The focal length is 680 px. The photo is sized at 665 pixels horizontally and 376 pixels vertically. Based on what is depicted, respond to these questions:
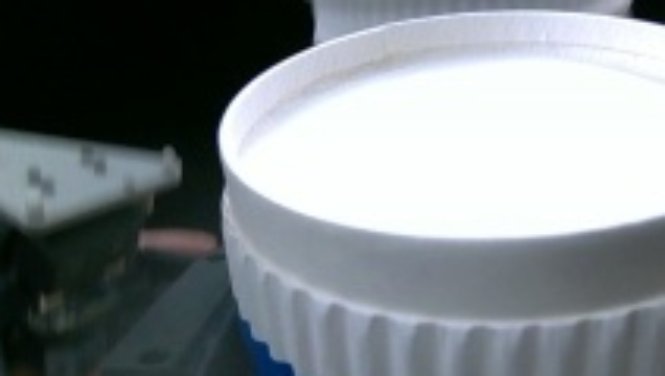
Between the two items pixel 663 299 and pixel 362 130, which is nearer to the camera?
pixel 663 299

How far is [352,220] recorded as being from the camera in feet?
0.184

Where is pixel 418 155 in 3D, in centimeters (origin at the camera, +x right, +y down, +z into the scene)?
(0.9, -0.3, 6.7)

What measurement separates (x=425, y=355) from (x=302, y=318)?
1.2 centimetres

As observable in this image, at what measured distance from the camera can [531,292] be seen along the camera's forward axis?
52 millimetres

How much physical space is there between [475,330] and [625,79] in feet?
0.139

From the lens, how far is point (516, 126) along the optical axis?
2.77 inches

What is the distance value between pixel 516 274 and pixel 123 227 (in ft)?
0.817

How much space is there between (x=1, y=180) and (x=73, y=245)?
33 mm

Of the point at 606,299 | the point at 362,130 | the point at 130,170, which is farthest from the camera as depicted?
the point at 130,170

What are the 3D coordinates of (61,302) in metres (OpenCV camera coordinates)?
(-0.101, 0.044, 0.273)

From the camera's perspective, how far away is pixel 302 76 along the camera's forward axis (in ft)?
0.289

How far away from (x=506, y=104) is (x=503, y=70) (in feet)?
0.036

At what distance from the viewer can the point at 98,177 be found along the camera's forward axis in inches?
10.63

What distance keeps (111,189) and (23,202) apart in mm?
29

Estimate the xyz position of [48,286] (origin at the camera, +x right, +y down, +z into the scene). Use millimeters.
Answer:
(-104, 37, 270)

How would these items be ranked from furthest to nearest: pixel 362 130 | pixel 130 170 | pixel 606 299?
1. pixel 130 170
2. pixel 362 130
3. pixel 606 299

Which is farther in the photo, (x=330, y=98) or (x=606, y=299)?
(x=330, y=98)

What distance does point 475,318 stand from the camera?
5.4cm

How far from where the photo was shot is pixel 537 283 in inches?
2.05

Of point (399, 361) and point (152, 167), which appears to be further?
point (152, 167)

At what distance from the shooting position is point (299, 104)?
3.25 inches

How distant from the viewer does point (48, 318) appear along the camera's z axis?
0.270m
